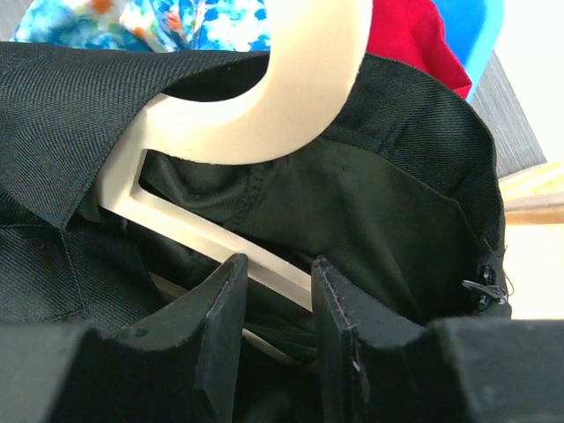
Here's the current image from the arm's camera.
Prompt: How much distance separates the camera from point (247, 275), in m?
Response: 0.14 metres

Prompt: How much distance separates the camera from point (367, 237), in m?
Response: 0.16 metres

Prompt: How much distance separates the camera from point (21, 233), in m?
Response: 0.14 metres

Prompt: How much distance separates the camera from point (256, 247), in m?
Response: 0.15 metres

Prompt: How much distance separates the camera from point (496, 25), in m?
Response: 0.32 metres

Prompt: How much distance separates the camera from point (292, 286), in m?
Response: 0.15 metres

